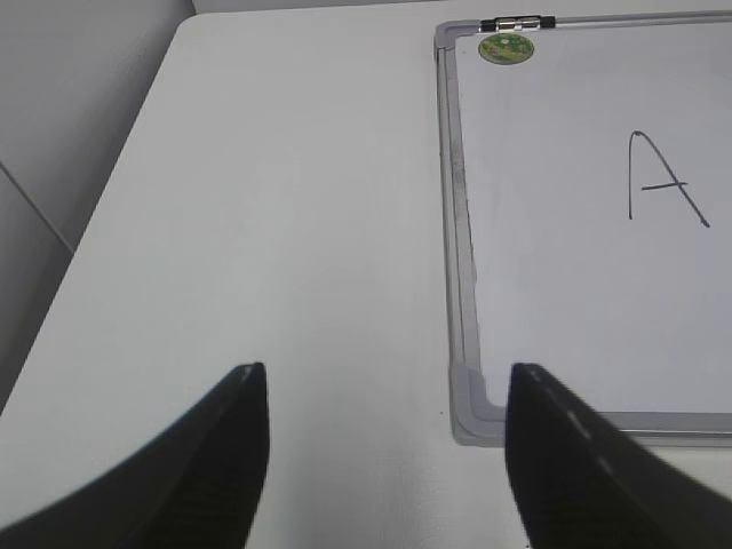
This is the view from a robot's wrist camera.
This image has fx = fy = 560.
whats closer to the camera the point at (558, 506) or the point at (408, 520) point at (558, 506)
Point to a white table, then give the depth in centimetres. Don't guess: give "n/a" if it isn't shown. (287, 229), 44.9 centimetres
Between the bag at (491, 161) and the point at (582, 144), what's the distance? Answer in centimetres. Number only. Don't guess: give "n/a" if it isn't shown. n/a
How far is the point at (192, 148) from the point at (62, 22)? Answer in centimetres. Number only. 16.4
